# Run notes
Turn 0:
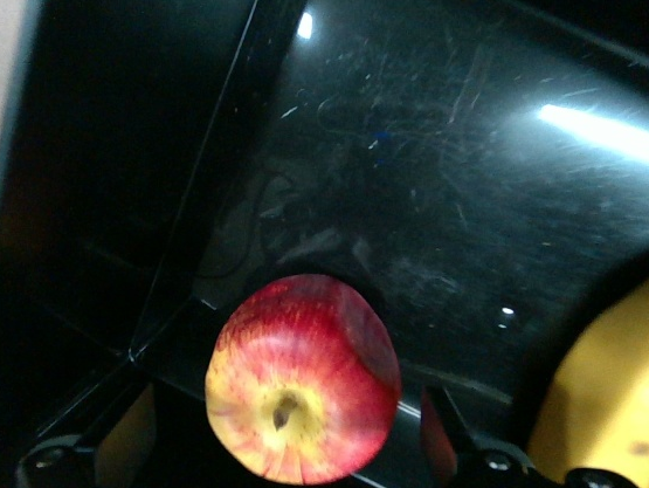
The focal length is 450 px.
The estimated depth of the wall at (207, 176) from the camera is 19.6 centimetres.
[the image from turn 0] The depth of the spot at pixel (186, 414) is 22.2 centimetres.
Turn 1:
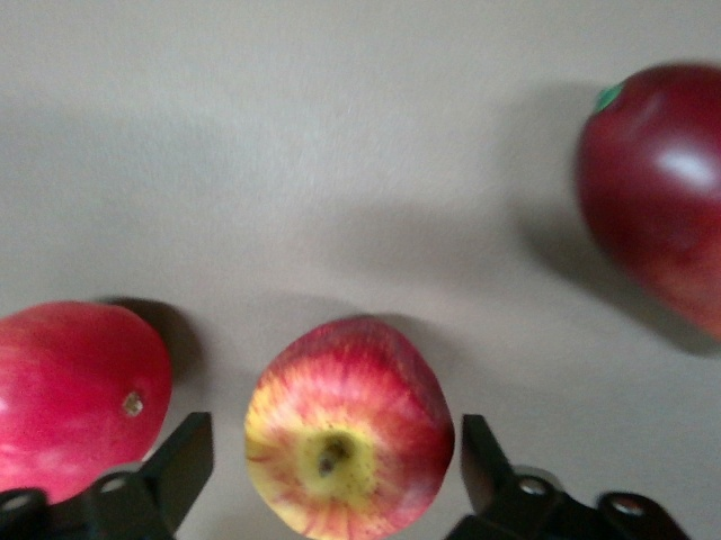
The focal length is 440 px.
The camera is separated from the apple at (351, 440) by 13.0 centimetres.
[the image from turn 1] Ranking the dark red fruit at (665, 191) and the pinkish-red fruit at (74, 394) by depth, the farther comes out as the pinkish-red fruit.
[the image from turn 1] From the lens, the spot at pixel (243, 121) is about 17.8 centimetres away.
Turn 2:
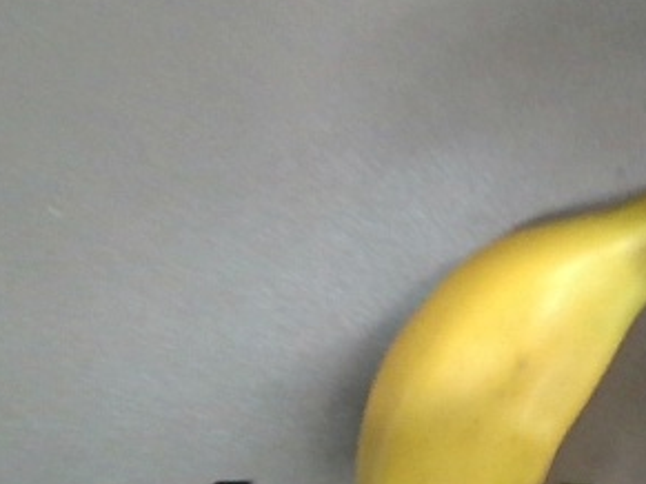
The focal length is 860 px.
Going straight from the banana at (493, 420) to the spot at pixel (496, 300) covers 2.2 centimetres.
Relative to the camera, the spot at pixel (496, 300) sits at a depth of 15.6 centimetres.
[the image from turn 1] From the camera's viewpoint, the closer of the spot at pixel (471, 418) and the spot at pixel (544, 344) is the spot at pixel (471, 418).
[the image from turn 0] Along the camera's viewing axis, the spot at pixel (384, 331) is 17.8 centimetres out.
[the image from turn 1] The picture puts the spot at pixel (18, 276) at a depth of 20.5 centimetres.
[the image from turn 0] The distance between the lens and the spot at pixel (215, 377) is 15.2 centimetres.
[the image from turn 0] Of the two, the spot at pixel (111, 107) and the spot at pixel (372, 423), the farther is the spot at pixel (372, 423).
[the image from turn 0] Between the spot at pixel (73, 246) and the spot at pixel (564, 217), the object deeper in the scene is the spot at pixel (564, 217).
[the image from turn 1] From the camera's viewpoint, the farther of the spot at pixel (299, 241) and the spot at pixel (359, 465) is the spot at pixel (299, 241).
